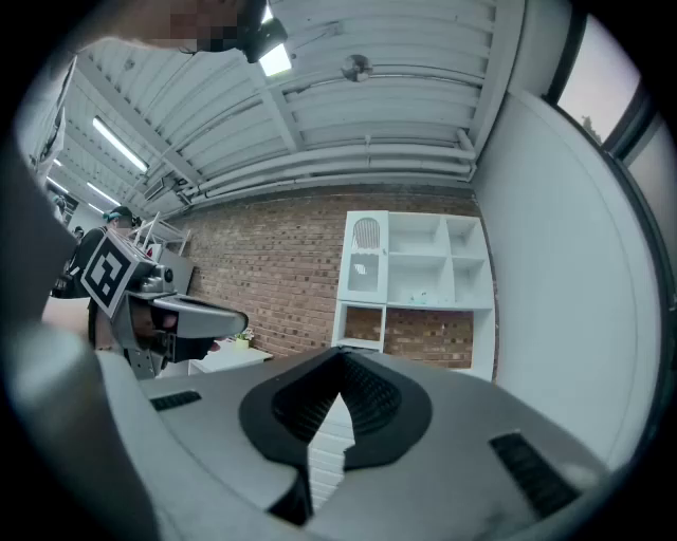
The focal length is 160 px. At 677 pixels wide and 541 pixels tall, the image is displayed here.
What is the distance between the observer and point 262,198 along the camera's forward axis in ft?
6.136

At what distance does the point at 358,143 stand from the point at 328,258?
51.31 inches

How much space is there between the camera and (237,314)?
0.527 feet

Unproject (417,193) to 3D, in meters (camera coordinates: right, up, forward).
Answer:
(0.781, 0.759, 1.438)

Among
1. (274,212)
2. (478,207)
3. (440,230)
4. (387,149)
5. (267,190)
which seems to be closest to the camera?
(440,230)

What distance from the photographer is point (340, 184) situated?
1.664 m

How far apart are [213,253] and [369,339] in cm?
212.8

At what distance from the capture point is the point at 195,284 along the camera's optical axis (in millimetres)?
1694

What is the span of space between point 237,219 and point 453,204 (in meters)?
2.531

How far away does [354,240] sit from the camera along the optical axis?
1061 millimetres

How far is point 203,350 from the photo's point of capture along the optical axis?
0.150 m

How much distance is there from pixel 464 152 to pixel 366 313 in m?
1.590

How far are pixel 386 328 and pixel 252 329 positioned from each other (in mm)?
1203

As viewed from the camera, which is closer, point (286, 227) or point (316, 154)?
point (316, 154)

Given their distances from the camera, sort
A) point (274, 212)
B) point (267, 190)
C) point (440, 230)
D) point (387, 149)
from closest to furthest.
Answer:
point (440, 230), point (387, 149), point (274, 212), point (267, 190)

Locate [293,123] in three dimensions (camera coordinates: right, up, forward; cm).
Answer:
(-47.2, 148.4, 125.5)

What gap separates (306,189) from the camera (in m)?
1.745

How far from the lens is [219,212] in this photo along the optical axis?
2016mm

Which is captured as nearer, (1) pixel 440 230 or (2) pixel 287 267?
(1) pixel 440 230

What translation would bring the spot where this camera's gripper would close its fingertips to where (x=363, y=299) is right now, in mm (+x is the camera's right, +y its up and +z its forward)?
(144, -128, 818)

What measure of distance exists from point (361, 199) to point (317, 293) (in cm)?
102.4

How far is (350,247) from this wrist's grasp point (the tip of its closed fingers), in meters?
0.960

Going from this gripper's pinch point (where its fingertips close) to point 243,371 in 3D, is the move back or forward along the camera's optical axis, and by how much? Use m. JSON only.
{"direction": "back", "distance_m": 0.050}

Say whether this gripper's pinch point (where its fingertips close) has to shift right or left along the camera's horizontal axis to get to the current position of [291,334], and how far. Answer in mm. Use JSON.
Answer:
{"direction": "left", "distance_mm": 404}

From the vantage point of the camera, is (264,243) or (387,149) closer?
(387,149)

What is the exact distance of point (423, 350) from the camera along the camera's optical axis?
1.036 m

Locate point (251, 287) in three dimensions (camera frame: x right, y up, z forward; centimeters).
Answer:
(-89.4, -19.3, 148.3)
